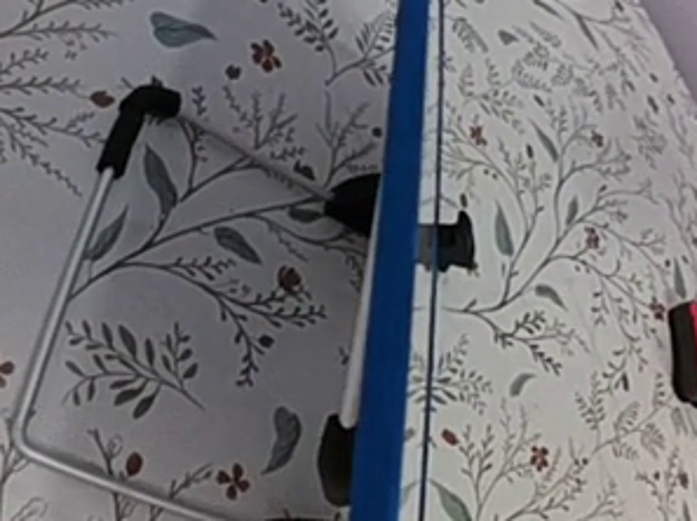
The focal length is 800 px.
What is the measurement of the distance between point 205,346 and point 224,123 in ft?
0.324

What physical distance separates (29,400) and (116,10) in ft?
0.548

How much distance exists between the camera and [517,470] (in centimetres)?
37.1

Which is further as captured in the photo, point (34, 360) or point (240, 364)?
point (240, 364)

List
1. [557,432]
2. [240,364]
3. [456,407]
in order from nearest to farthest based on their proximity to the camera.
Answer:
[240,364]
[456,407]
[557,432]

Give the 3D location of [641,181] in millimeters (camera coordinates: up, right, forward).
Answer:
(55, 217, 563)

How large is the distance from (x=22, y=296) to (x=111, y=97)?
9.2cm

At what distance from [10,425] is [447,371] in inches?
7.86

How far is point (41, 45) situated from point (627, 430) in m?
0.368

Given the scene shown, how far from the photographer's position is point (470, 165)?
43.3 cm

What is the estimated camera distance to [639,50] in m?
0.652

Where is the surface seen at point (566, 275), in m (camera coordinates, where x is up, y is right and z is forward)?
(-0.010, 0.126, 0.454)

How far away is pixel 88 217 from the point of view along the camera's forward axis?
27.8cm

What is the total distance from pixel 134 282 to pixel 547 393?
0.227 metres

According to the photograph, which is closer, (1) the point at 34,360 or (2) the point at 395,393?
(2) the point at 395,393

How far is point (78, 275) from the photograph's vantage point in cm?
26.9

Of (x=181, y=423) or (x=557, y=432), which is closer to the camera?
(x=181, y=423)

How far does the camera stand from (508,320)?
1.331 ft

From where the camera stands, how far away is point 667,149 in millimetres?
613

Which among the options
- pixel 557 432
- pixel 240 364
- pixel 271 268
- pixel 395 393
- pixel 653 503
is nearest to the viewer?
pixel 395 393

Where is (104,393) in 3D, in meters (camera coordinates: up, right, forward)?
(-0.046, -0.082, 0.260)

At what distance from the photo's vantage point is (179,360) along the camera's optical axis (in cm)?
28.3

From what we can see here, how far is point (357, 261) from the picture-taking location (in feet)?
1.163
